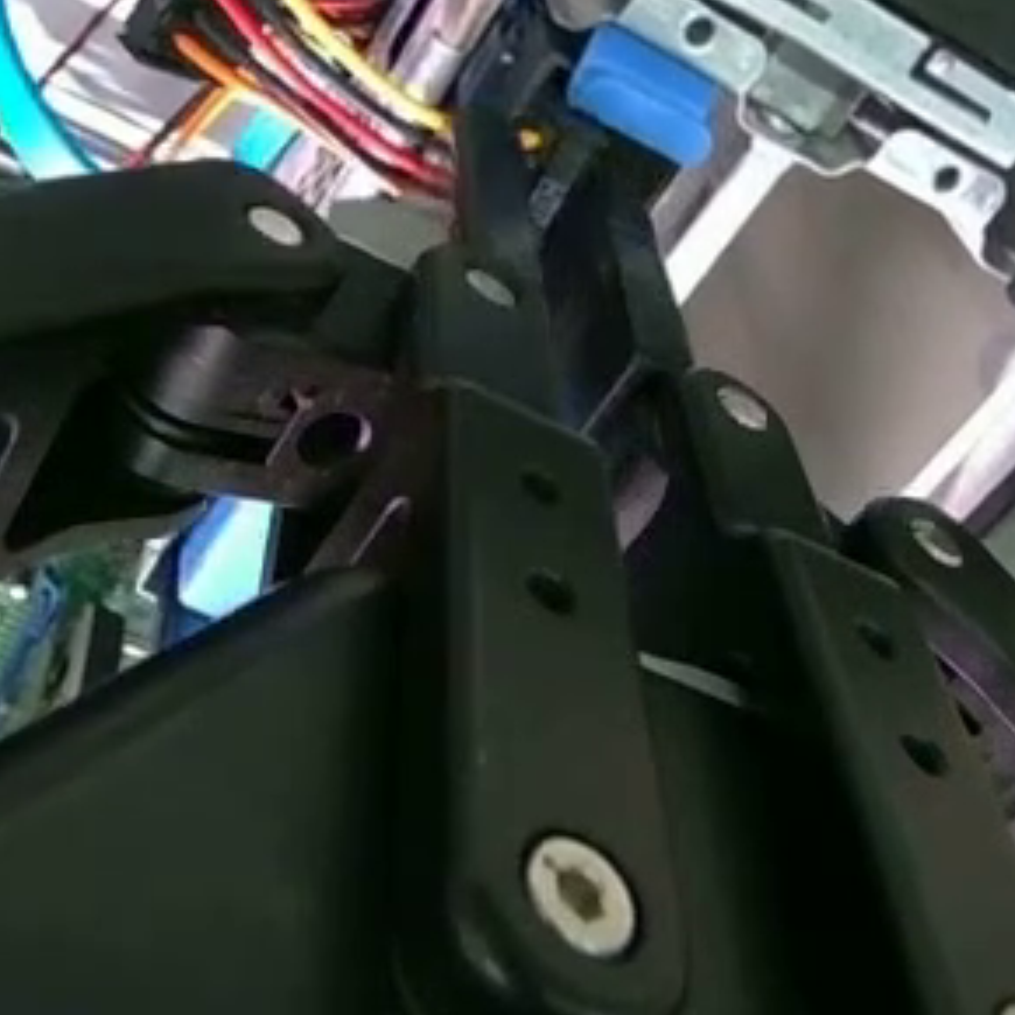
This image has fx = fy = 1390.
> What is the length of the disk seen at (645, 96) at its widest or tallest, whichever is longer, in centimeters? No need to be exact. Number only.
2
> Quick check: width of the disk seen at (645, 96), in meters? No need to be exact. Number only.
0.01
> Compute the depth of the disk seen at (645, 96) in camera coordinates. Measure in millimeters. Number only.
154
